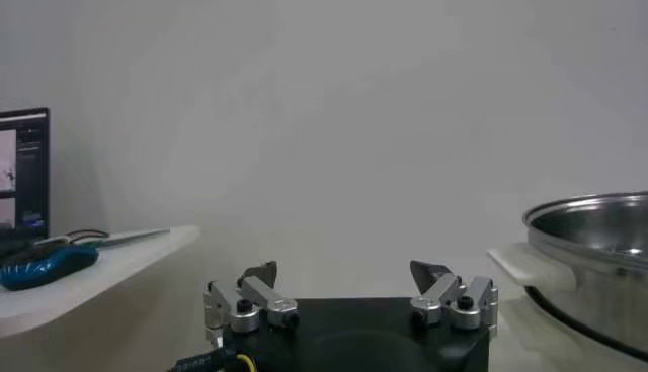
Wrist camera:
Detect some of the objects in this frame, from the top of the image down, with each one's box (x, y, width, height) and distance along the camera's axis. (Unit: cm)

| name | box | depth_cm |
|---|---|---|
| black laptop | [0, 108, 50, 139] | 59.4 |
| stainless steel pot | [489, 192, 159, 161] | 24.7 |
| black cable | [66, 228, 43, 16] | 69.3 |
| blue computer mouse | [0, 245, 98, 45] | 33.6 |
| black cable | [524, 287, 124, 75] | 32.6 |

